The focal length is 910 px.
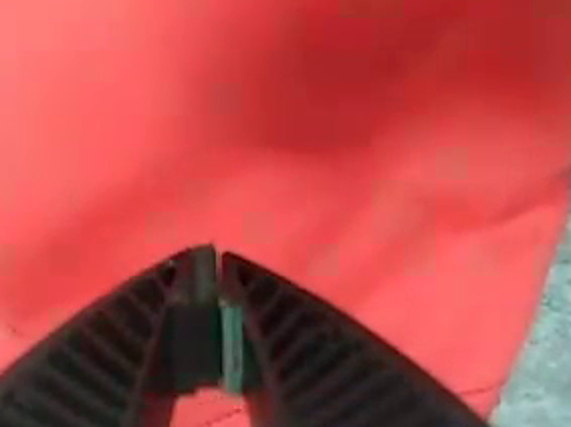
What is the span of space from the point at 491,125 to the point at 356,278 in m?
0.047

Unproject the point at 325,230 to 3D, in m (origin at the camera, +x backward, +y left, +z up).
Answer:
(-0.173, -0.008, -0.003)

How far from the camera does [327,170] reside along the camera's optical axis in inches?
6.18

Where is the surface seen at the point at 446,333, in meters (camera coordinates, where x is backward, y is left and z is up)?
(-0.200, -0.035, -0.025)

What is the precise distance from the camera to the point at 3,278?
0.547 feet

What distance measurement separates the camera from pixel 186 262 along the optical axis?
13.0 centimetres

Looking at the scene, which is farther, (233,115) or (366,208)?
(366,208)

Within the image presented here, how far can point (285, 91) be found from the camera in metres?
0.136

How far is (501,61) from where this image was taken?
0.480 feet

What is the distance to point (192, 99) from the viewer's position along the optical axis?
0.440 feet

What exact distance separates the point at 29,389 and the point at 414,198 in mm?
94

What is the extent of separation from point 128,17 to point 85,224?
4.5cm

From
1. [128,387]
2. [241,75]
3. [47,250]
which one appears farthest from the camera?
[47,250]

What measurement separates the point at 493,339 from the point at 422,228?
3.3 centimetres

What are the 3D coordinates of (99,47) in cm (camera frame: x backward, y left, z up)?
(-12.8, 2.7, 2.4)

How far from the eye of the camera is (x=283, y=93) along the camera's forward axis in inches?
5.37

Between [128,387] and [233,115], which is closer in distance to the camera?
[128,387]

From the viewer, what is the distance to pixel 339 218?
6.77 inches

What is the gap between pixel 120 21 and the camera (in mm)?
124

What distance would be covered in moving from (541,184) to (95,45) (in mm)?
93

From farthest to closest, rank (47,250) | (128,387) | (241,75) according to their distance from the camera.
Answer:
1. (47,250)
2. (241,75)
3. (128,387)
